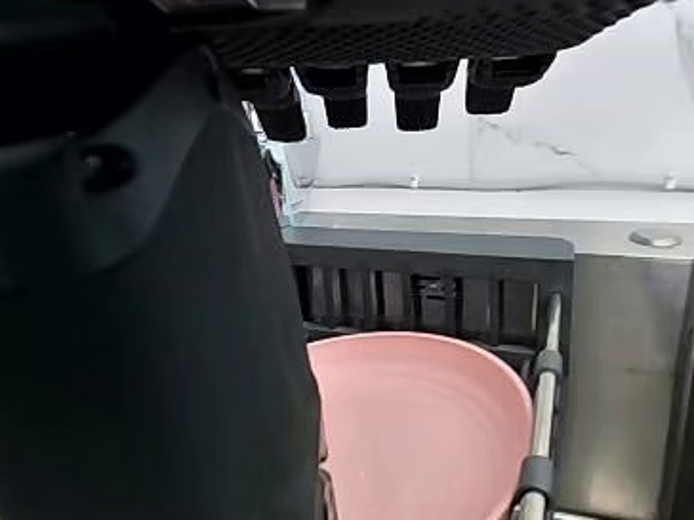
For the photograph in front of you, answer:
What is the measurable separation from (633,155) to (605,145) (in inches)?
0.87

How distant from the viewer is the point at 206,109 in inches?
2.42

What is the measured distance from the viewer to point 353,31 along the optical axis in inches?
2.97

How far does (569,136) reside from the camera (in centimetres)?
43.7

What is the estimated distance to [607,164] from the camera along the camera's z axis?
0.434 meters

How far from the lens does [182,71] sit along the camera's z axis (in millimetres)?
58

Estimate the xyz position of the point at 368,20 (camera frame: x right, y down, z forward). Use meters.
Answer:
(0.003, -0.030, 0.072)

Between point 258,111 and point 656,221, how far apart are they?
36.2cm

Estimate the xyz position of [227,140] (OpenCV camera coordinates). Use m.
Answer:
(-0.013, -0.013, 0.065)

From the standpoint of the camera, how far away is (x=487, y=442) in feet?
0.865

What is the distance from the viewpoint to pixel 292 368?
7.7cm

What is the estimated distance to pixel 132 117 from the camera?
5.1 centimetres

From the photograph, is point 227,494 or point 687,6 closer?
point 227,494

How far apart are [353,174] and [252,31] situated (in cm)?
44.5

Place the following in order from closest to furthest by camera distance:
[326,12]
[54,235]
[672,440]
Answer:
1. [54,235]
2. [326,12]
3. [672,440]

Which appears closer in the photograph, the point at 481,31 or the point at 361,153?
the point at 481,31

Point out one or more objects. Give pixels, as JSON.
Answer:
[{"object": "plate", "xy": [422, 461]}]

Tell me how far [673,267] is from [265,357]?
1.028 feet
